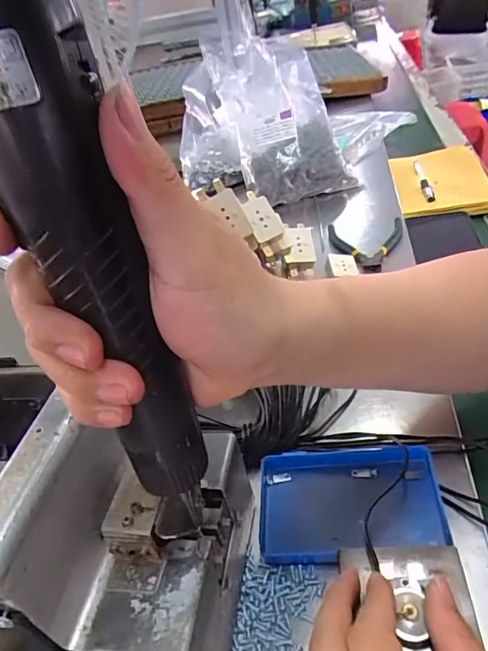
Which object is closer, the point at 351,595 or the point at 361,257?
the point at 351,595

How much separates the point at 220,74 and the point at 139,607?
87.6 cm

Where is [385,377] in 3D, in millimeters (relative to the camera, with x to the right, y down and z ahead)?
(77, 28, 258)

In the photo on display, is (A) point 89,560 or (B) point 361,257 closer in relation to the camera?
(A) point 89,560

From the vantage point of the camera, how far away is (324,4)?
223.5 cm

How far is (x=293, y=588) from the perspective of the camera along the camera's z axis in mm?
281

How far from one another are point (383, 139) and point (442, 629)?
31.61 inches

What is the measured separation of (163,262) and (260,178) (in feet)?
1.909

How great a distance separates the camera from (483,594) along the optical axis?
0.262 meters

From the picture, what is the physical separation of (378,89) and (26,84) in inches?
44.70

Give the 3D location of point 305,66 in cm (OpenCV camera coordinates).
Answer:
(9.7, -40.7, 74.3)

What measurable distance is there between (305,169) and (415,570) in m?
0.568

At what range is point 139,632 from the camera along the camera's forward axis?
206mm

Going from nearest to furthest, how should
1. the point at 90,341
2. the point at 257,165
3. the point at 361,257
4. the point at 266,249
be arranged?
1. the point at 90,341
2. the point at 266,249
3. the point at 361,257
4. the point at 257,165

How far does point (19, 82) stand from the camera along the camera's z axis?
119 millimetres

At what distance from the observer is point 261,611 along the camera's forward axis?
0.899 ft

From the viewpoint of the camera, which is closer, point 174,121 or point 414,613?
point 414,613

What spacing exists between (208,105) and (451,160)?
0.404 m

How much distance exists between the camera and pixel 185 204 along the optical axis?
0.151 meters

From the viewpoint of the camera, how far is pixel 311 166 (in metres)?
0.694

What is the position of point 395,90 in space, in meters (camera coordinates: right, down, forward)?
(0.359, -0.557, 1.117)

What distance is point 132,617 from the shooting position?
21.1 centimetres

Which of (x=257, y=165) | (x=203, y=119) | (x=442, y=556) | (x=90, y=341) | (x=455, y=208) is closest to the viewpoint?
(x=90, y=341)
